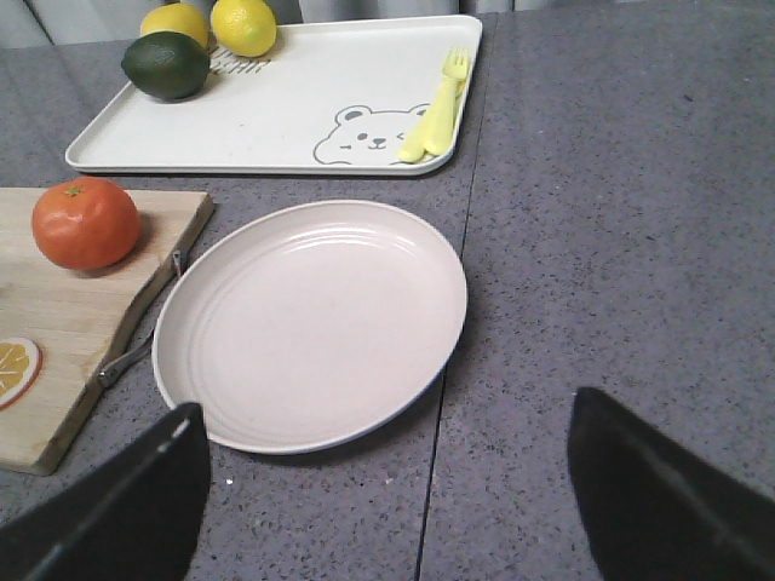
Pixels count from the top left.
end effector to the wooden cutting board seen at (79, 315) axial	0.281 metres
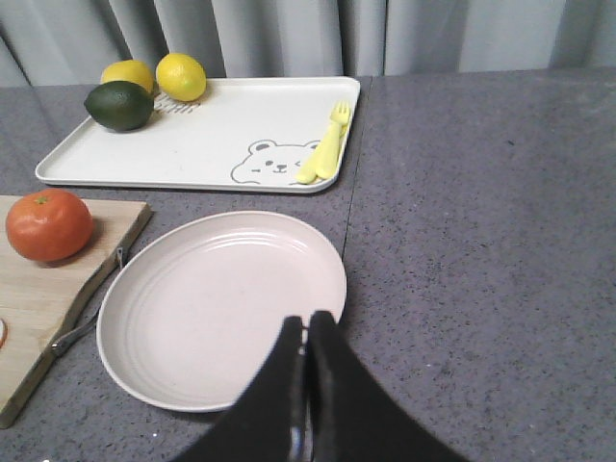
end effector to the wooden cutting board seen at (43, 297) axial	0.264 metres
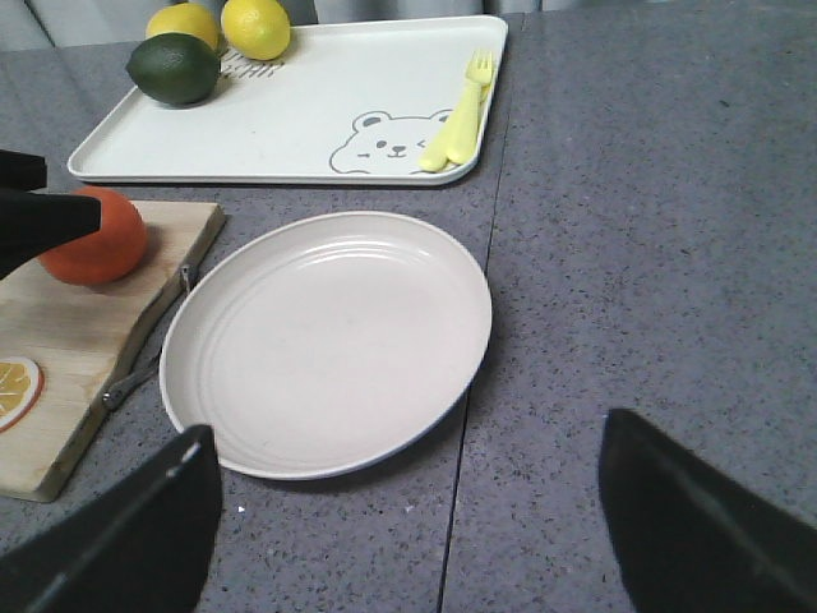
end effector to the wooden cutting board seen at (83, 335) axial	0.279 metres
